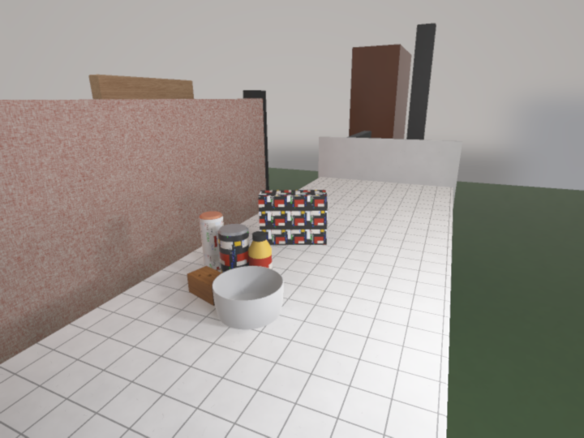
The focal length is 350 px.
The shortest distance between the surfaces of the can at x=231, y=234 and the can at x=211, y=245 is 0.028 meters.
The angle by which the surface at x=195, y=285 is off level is 90°.
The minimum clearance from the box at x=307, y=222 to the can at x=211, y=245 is 0.134 meters.
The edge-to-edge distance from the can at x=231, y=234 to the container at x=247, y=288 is 0.035 meters.
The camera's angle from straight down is 71°.
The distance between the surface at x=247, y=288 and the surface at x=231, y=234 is 0.116 meters.
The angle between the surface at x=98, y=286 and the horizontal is 90°.
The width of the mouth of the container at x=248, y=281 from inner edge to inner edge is 0.128 meters.
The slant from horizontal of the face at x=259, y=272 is 89°.
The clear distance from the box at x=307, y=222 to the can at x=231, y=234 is 0.161 meters.
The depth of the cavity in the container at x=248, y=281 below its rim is 0.058 meters.
